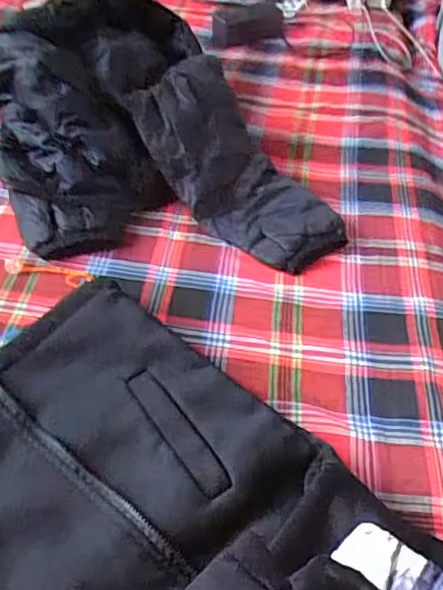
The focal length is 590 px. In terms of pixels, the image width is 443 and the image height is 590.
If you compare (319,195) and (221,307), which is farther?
(319,195)

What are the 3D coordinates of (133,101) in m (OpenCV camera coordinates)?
(-0.102, -0.224, 0.696)

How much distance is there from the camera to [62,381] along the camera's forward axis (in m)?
0.52

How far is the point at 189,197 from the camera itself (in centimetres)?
70.9

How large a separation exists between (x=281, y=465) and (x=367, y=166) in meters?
0.48

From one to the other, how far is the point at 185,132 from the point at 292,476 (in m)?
0.43

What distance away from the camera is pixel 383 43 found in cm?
109.2

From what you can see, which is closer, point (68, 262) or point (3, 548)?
point (3, 548)

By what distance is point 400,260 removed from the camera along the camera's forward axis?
2.215 ft

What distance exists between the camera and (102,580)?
0.40 meters

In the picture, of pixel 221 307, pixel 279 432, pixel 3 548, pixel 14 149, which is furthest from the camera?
pixel 14 149

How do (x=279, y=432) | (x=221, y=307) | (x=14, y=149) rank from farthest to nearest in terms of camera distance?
(x=14, y=149) → (x=221, y=307) → (x=279, y=432)

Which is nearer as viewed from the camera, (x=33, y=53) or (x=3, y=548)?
(x=3, y=548)

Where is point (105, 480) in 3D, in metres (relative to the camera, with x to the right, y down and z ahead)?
(-0.091, 0.146, 0.458)

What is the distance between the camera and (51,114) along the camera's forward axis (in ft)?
2.21

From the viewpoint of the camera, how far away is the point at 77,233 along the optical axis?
651 millimetres

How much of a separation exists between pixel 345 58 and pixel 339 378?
698mm

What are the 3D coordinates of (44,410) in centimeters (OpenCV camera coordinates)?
(-15.1, 10.0, 50.4)

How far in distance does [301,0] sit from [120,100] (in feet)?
2.17

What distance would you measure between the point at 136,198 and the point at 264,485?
384 millimetres

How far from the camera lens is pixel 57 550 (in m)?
0.42

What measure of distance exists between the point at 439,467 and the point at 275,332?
205 mm

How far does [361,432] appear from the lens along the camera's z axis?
0.52 m
